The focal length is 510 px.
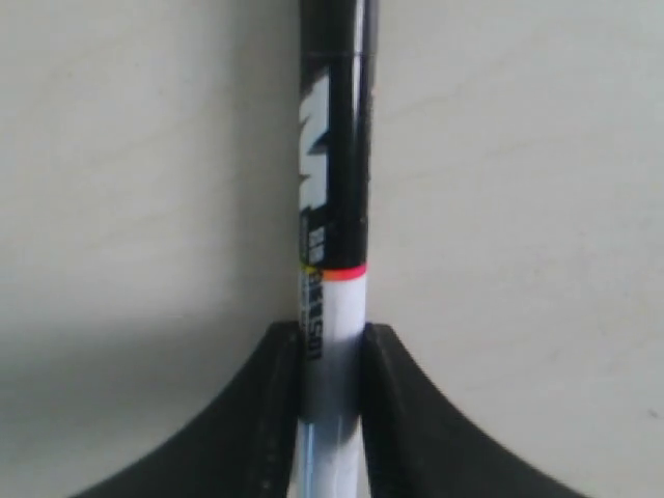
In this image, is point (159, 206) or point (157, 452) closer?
point (157, 452)

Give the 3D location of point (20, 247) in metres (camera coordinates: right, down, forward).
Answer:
(-0.074, 0.005, 0.123)

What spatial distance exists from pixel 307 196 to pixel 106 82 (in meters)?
0.051

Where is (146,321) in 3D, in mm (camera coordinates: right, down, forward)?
(-46, 24, 129)

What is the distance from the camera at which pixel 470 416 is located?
5.35 inches

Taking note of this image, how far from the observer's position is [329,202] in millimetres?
98

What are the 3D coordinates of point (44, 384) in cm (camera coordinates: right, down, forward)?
(-7.5, 4.2, 13.5)

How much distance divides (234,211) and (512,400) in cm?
8.7

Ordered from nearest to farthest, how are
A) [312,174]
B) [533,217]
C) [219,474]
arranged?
[219,474]
[312,174]
[533,217]

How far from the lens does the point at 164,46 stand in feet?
0.353

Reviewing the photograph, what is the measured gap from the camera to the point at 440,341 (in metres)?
0.129

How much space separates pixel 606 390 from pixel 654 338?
18 millimetres

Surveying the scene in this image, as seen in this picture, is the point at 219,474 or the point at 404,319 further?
the point at 404,319

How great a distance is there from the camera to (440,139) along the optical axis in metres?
0.113

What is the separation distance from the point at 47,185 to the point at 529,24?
0.363ft

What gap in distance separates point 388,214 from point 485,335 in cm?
4.0

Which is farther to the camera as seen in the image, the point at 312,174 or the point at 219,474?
the point at 312,174

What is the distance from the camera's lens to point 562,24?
4.13 inches

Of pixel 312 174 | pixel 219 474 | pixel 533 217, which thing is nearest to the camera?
pixel 219 474

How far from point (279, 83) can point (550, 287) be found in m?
0.080

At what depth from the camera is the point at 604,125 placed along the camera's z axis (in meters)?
0.111

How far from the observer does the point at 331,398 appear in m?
0.109

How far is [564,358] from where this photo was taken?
0.130 m
